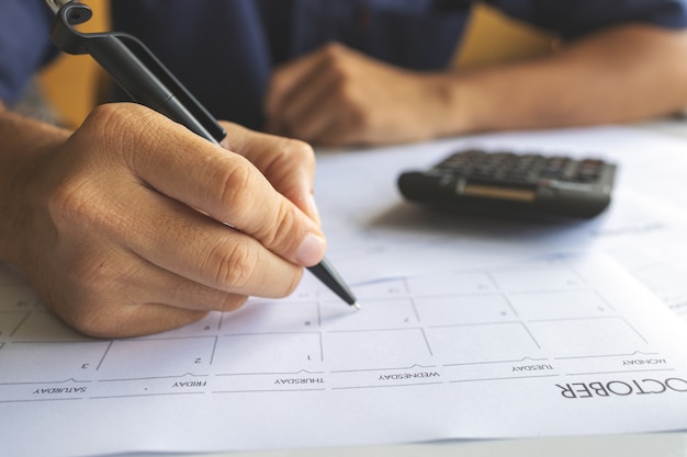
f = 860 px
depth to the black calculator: 41.5 cm.
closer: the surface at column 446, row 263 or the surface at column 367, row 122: The surface at column 446, row 263.
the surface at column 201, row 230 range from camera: 31.2 cm.
